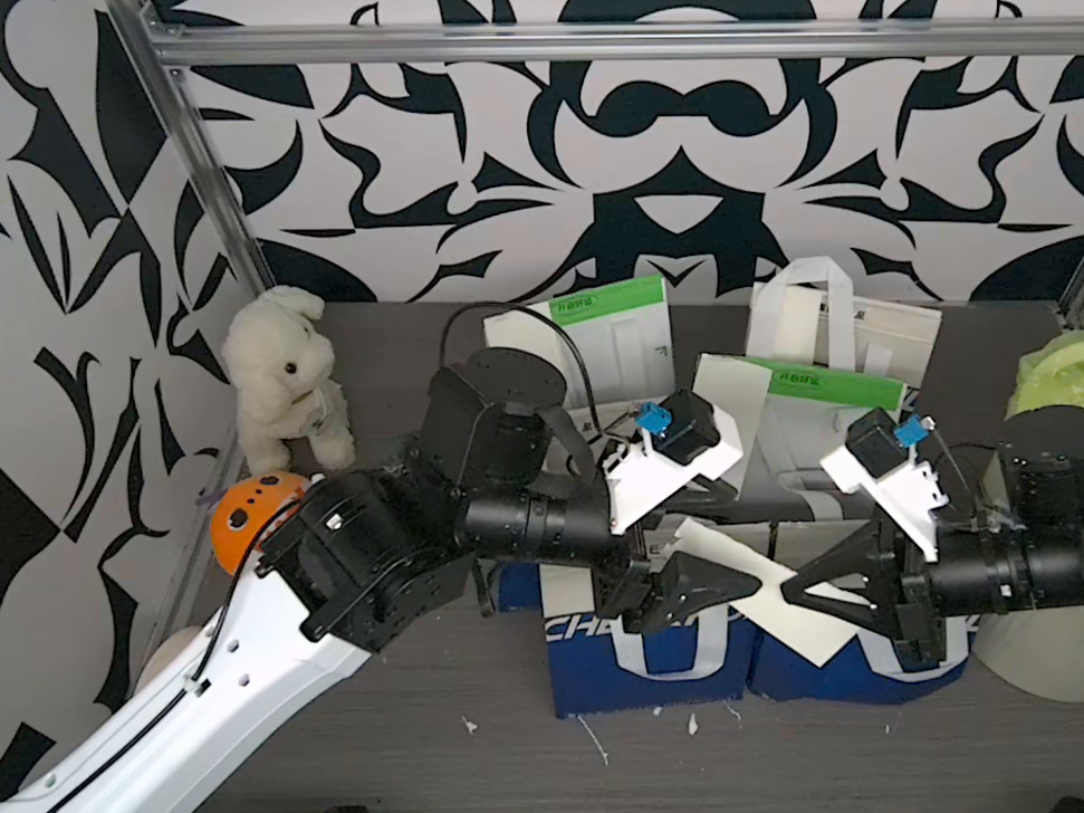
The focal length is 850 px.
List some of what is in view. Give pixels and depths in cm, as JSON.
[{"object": "white plush rabbit toy", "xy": [283, 361], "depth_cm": 92.9}, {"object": "white blue back right bag", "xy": [804, 311], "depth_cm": 89.4}]
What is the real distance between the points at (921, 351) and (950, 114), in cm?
36.8
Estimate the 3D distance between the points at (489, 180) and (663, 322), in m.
0.365
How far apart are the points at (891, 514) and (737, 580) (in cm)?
10.2
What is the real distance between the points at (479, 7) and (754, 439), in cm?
57.1
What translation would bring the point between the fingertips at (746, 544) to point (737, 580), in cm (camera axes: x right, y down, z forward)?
-1.1, 1.4, -4.6
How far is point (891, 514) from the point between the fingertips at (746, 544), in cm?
10.1
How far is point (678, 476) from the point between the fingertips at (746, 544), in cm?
11.4
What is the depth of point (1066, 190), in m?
1.148
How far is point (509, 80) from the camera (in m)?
1.017
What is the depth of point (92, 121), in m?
0.894
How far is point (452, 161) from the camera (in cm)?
110.5
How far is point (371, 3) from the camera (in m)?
0.944
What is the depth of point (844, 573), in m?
0.545
